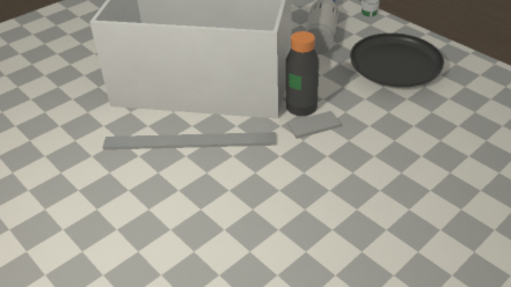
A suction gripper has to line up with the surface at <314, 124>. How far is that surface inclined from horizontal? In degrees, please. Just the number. 2
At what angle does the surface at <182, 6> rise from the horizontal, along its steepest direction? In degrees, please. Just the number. 90
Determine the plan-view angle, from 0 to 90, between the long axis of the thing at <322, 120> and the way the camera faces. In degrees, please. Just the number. 73
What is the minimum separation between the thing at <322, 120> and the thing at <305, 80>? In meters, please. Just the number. 0.008
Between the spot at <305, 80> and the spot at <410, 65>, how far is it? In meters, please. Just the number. 0.209
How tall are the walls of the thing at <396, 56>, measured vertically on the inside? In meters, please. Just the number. 0.012
